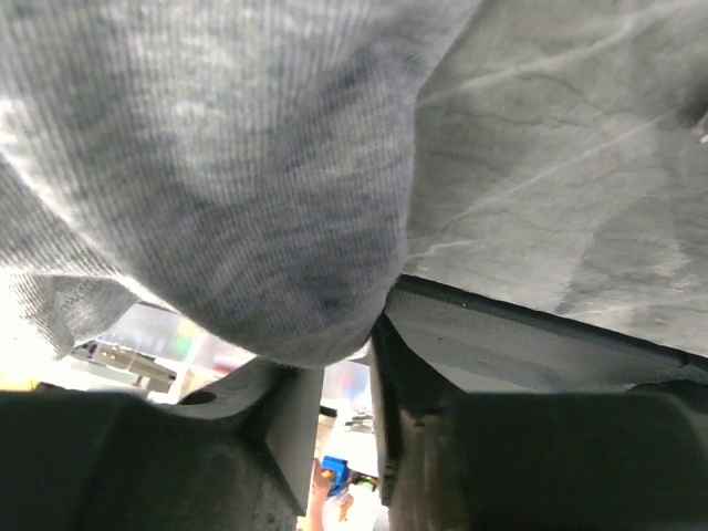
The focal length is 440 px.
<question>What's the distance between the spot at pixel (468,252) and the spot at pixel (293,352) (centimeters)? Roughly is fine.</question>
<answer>4 centimeters</answer>
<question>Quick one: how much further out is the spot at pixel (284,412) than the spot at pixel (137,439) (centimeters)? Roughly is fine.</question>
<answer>4 centimeters</answer>
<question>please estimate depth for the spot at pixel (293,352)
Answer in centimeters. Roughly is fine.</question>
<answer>9 centimeters</answer>
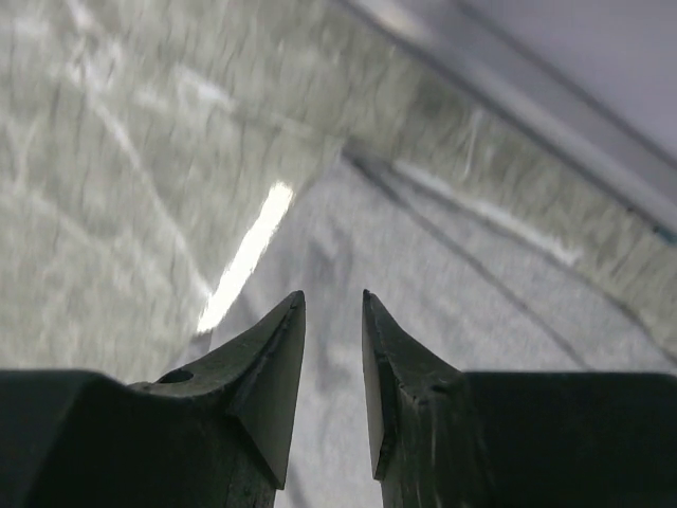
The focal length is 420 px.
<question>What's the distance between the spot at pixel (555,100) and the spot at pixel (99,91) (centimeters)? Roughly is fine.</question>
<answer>22 centimeters</answer>
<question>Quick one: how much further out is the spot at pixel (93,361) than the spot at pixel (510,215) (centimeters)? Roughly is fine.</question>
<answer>7 centimeters</answer>
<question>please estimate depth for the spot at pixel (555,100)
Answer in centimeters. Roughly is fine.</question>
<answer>21 centimeters</answer>
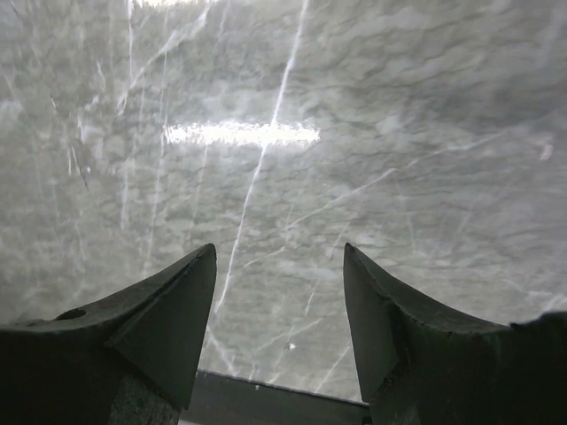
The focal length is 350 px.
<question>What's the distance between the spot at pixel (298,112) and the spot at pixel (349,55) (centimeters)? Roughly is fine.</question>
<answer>5 centimeters</answer>
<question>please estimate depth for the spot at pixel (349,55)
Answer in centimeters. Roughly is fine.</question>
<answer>20 centimeters</answer>
